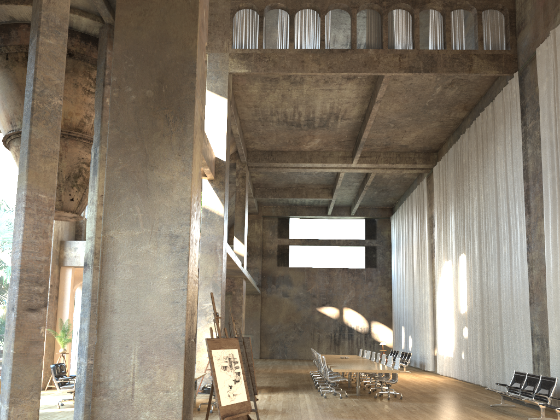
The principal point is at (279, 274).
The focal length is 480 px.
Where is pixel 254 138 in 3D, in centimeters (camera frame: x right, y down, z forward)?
(-102, -551, 1935)

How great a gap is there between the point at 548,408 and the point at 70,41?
39.7 ft

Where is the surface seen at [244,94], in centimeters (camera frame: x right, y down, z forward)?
(-118, -593, 1579)

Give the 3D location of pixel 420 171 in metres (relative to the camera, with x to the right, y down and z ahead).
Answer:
(6.27, -4.58, 21.38)

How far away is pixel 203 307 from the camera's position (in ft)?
41.5

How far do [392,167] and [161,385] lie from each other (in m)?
17.5

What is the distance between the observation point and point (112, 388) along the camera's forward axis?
18.6 feet

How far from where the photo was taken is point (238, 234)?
20275 millimetres

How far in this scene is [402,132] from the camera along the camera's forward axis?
60.7 feet

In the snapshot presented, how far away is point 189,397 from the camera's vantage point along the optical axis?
235 inches

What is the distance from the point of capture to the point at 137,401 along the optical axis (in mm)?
5642

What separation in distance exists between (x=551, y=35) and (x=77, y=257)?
13.1 metres

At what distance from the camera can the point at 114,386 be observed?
5671 millimetres

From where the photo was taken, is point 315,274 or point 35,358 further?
point 315,274

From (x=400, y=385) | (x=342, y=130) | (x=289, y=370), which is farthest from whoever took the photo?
(x=289, y=370)

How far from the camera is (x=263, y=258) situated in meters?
29.7

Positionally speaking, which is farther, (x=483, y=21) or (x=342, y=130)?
(x=342, y=130)

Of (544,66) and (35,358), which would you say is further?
(544,66)

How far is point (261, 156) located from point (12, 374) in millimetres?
16963

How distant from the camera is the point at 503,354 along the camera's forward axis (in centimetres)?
1348

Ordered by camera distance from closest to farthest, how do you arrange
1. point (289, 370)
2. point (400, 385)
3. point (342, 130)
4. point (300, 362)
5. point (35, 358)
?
point (35, 358) < point (400, 385) < point (342, 130) < point (289, 370) < point (300, 362)

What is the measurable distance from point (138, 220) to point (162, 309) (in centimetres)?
115

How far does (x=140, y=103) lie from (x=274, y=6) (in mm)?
9594
